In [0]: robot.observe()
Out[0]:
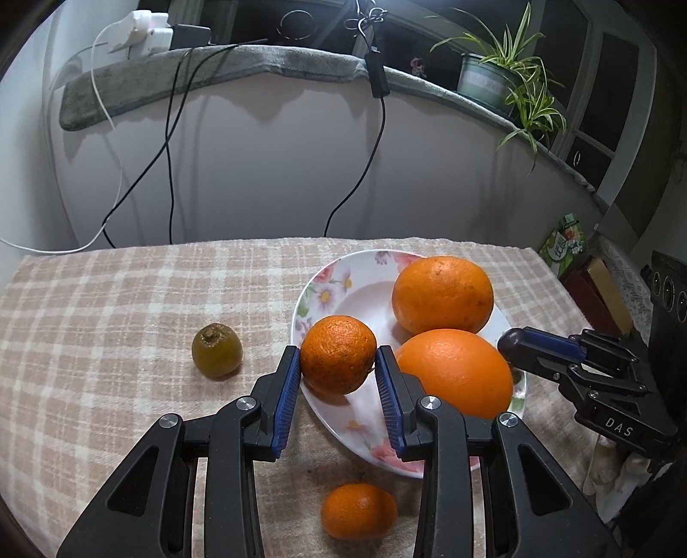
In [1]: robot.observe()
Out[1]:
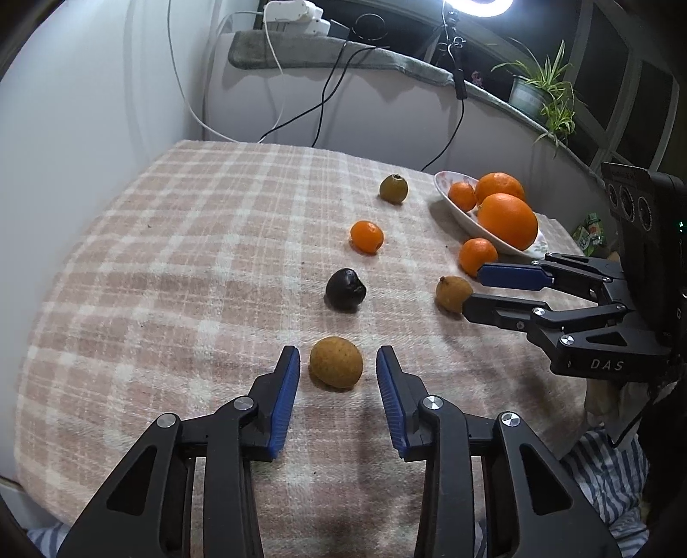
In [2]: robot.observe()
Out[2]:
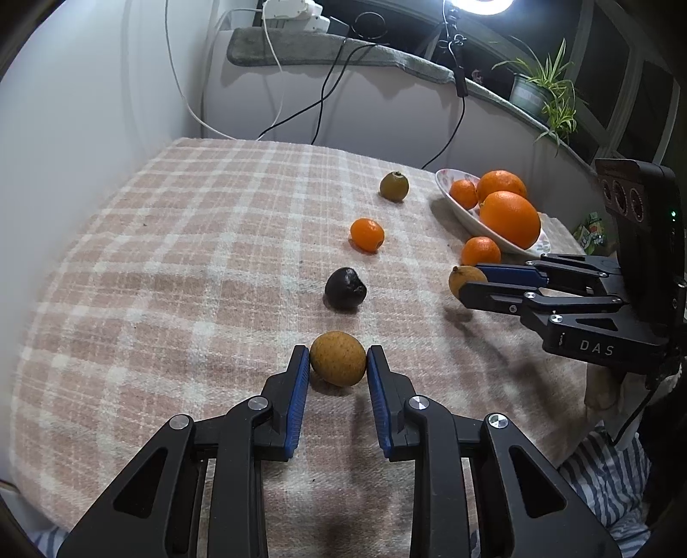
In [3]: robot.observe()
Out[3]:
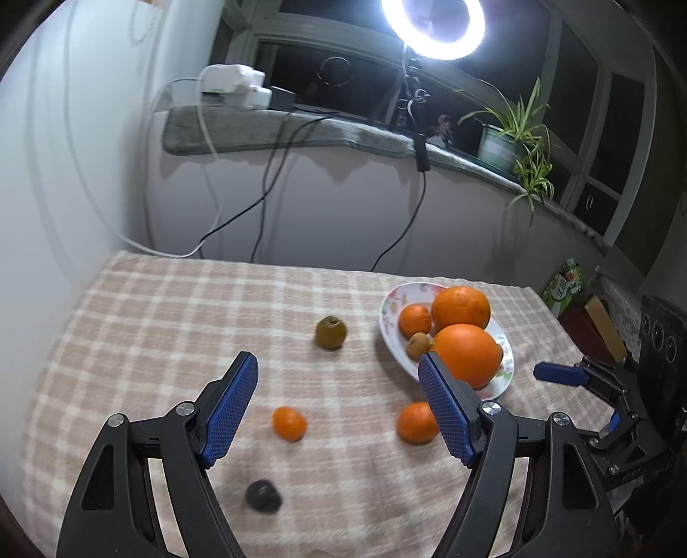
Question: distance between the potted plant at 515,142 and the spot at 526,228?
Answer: Around 23.5 cm

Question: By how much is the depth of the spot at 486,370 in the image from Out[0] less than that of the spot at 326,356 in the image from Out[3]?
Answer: 14.2 cm

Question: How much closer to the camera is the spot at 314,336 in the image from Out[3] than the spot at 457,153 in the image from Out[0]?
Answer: 11.1 cm

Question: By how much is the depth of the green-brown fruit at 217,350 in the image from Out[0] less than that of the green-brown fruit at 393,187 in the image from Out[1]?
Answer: 13.6 cm

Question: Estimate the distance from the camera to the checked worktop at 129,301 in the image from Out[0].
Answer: Around 16.3 cm

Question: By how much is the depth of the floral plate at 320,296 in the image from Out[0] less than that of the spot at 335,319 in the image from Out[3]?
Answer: 7.9 cm

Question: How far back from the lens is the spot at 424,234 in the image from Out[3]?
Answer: Around 53.8 cm

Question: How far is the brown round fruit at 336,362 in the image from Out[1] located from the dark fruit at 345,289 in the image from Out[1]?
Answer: Around 5.2 cm

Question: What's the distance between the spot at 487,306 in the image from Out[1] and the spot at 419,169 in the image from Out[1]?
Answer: Around 49.6 cm

